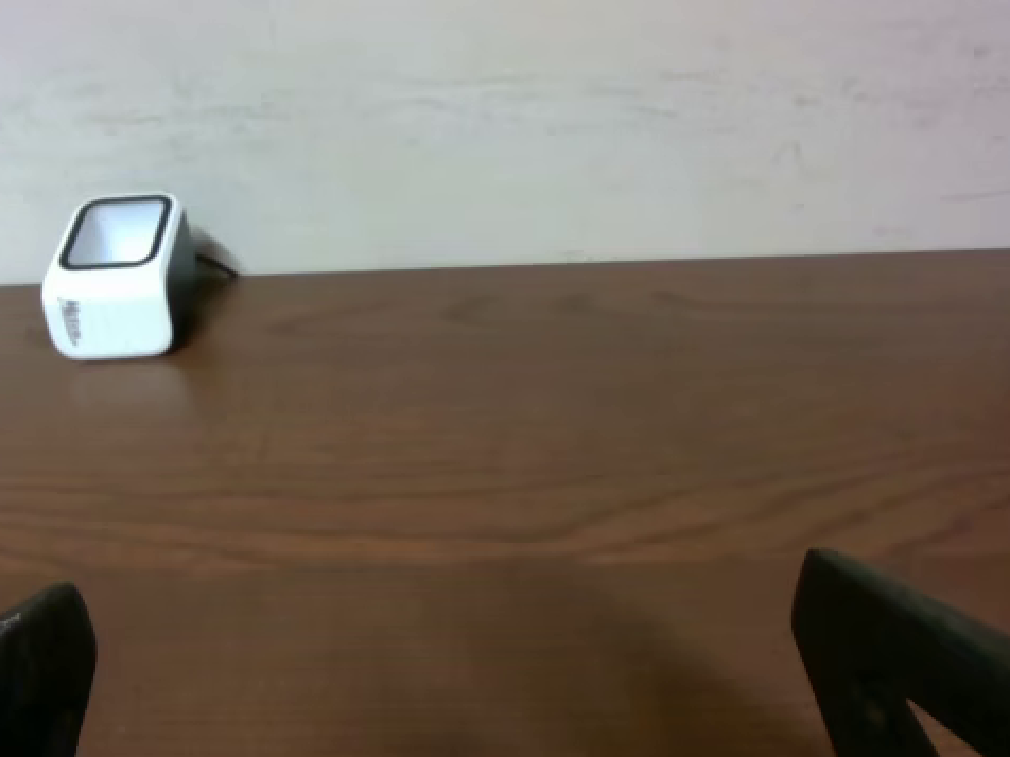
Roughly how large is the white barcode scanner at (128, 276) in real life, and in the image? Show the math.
Physical size ≈ 10.3 cm
Opposite edges: (45, 276), (194, 276)
Apparent size = 194 − 45 = 149 px
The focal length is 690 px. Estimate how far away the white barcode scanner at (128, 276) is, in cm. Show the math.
Distance from the camera = focal length × physical size / apparent size = 690 × 10.3 / 149 = 47.7 cm
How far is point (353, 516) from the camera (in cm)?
34.6
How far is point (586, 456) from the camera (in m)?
0.376
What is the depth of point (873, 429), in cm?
38.4
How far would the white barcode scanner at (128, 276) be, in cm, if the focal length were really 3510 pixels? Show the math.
Distance from the camera = focal length × physical size / apparent size = 3510 × 10.3 / 149 = 242.6 cm
